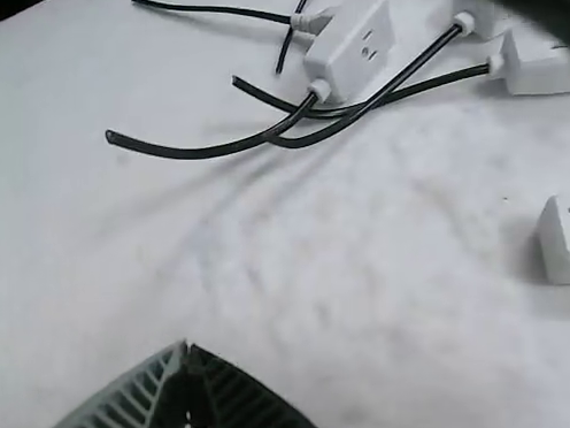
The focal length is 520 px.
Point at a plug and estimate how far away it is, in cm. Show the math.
Pixel: (561, 227)
Opposite edges: (561, 196), (561, 283)
Apparent span = 283 - 196 = 87 px
Actual span ≈ 3.3 cm
Depth = focal length × actual span / apparent span = 520 × 3.3 / 87 = 19.7 cm
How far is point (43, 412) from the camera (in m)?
0.231
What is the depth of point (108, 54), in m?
0.337
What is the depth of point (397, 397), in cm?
19.3
